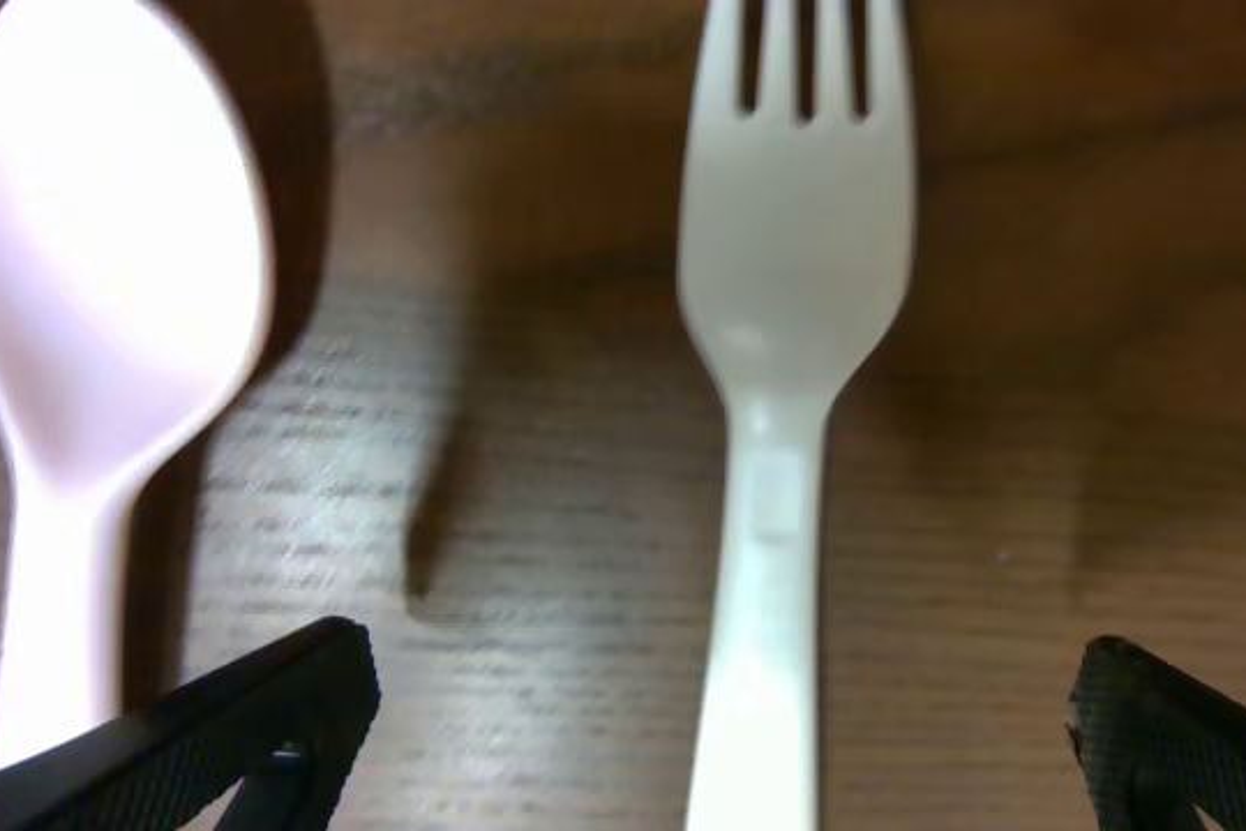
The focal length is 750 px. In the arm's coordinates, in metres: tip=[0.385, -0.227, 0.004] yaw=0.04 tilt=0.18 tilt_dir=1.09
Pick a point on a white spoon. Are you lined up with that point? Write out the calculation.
White spoon: at (128, 222)
Spot straight below the gripper: (708, 628)
Error right in the picture ≈ -0.066 m
Error up in the picture ≈ 0.058 m
Picture right, in the arm's axes = (cos(yaw), sin(yaw)) = (cos(0.04), sin(0.04)) = (0.999, 0.040)
Picture up, in the arm's axes = (-sin(yaw), cos(yaw)) = (-0.040, 0.999)
Move = error right × picture right + error up × picture up = -0.066 × (0.999, 0.040) + 0.058 × (-0.040, 0.999) = (-0.068, 0.055) m
Target = tip + move = (0.385, -0.227) + (-0.068, 0.055) = (0.317, -0.172) m
Distance to move = √((-0.068)² + 0.055²) = 0.087 m
Lined up (within 0.02 m)? 0.087 ≥ 0.02, so no
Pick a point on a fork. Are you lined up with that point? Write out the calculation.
Fork: at (799, 181)
Spot straight below the gripper: (708, 628)
Error right in the picture ≈ 0.010 m
Error up in the picture ≈ 0.062 m
Picture right, in the arm's axes = (cos(yaw), sin(yaw)) = (cos(0.04), sin(0.04)) = (0.999, 0.040)
Picture up, in the arm's axes = (-sin(yaw), cos(yaw)) = (-0.040, 0.999)
Move = error right × picture right + error up × picture up = 0.010 × (0.999, 0.040) + 0.062 × (-0.040, 0.999) = (0.008, 0.062) m
Target = tip + move = (0.385, -0.227) + (0.008, 0.062) = (0.393, -0.165) m
Distance to move = √(0.008² + 0.062²) = 0.063 m
Lined up (within 0.02 m)? 0.063 ≥ 0.02, so no
